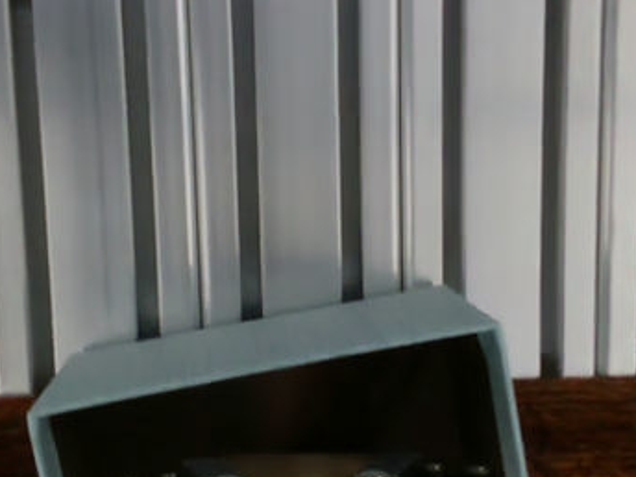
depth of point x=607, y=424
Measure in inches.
13.6 inches
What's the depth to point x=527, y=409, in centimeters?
34.1 centimeters
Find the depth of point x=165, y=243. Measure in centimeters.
31.9 centimeters
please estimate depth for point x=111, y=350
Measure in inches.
12.1 inches
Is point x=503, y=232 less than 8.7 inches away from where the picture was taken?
Nope
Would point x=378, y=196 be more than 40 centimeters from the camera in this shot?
Nope
